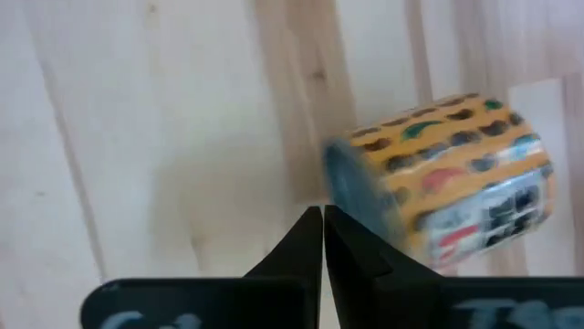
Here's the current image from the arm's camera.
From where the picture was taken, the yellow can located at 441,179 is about 9.6 cm away.
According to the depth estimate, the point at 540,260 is 16.8 cm from the camera.
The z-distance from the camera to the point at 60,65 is 13.0 cm.
